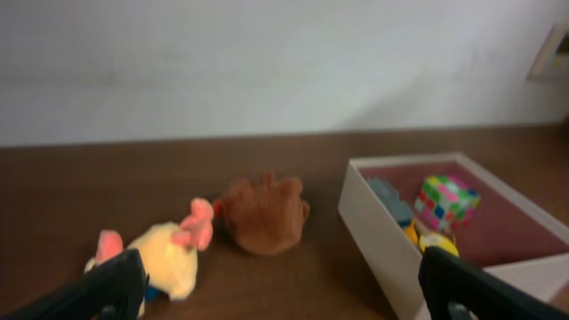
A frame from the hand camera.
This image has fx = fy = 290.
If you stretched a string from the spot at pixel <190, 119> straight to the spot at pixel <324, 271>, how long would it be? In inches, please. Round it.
17 in
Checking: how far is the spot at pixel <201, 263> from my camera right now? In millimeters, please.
That's 352 mm.
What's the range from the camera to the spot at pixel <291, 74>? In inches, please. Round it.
Roughly 24 in.
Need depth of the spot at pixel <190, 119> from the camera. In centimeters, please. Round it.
Around 61 cm.
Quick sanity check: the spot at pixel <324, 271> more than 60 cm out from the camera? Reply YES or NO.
NO
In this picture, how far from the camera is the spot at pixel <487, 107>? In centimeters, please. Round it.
The camera is 78 cm from the spot at pixel <487, 107>.
